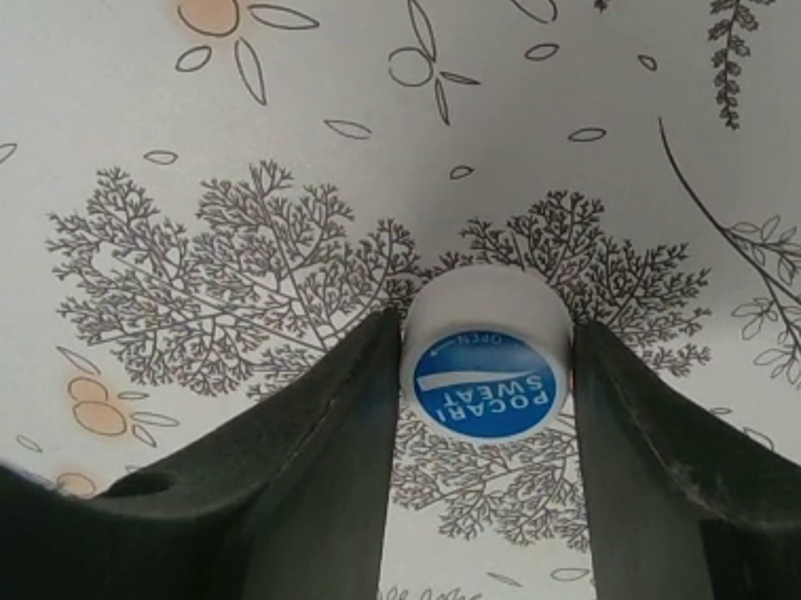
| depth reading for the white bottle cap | 13.4 centimetres. |
